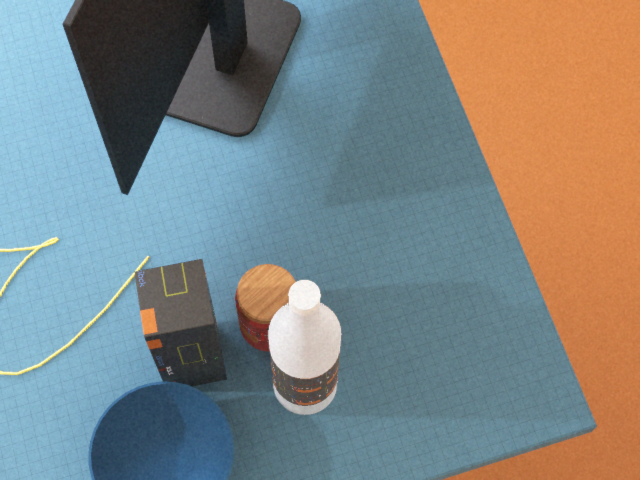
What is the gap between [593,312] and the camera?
2139 millimetres

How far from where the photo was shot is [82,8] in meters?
1.006

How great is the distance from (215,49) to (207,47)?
66 mm

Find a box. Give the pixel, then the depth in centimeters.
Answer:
(180, 323), 115.3 centimeters

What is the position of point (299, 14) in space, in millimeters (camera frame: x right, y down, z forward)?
(-28, -309, 1536)

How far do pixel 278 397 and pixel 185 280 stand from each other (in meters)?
0.223

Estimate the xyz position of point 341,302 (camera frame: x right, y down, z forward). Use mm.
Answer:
(26, 77, 1381)

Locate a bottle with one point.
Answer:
(304, 351)

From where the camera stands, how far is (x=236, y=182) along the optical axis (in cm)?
144.5

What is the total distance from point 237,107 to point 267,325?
0.345 meters

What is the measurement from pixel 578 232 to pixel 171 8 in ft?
3.926

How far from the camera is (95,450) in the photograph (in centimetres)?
125.9

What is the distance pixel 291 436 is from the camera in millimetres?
1314

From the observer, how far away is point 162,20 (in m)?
1.229

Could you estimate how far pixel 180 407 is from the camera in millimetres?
1304

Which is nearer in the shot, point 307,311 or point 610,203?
point 307,311

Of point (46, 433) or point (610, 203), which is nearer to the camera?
point (46, 433)

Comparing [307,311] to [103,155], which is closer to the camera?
[307,311]

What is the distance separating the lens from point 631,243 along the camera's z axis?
2197 mm
